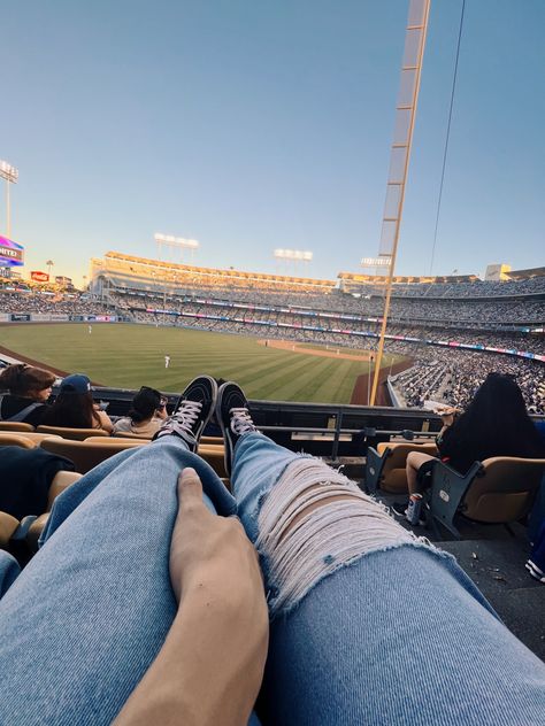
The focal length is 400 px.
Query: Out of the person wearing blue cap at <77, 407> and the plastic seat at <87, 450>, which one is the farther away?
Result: The person wearing blue cap.
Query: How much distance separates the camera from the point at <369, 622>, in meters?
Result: 0.780 m.
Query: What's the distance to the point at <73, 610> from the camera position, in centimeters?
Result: 76.6 cm.
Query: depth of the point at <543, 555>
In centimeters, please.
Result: 176.5 cm.
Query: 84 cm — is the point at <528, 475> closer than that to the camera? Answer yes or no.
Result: No.
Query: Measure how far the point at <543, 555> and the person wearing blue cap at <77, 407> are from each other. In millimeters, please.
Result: 2641 mm.
